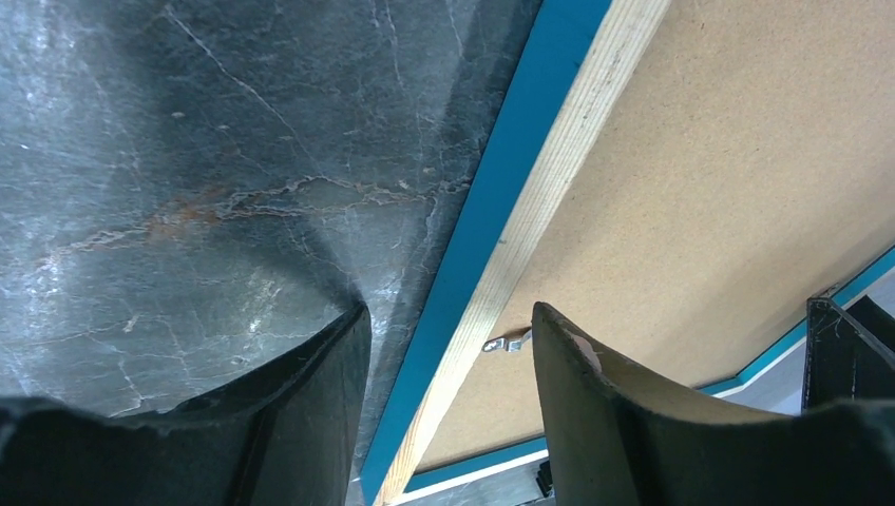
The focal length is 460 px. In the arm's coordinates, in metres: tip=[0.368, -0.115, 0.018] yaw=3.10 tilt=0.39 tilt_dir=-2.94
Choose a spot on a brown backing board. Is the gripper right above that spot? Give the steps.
Brown backing board: pixel (725, 213)
Where the gripper would land: (448, 311)
Error right in the image ≈ 0.124 m
Error up in the image ≈ -0.002 m
Image right, in the arm's axes = (cos(yaw), sin(yaw)) = (cos(3.10), sin(3.10)) = (-0.999, 0.042)
Image up, in the arm's axes = (-sin(yaw), cos(yaw)) = (-0.042, -0.999)
Move = error right · image right + error up · image up = 0.124 · (-0.999, 0.042) + (-0.002) · (-0.042, -0.999) = (-0.124, 0.007) m
Target = tip + move = (0.368, -0.115) + (-0.124, 0.007) = (0.244, -0.108) m
Distance to move = √((-0.124)² + 0.007²) = 0.124 m
Lined up (within 0.02 m)? 0.124 ≥ 0.02, so no
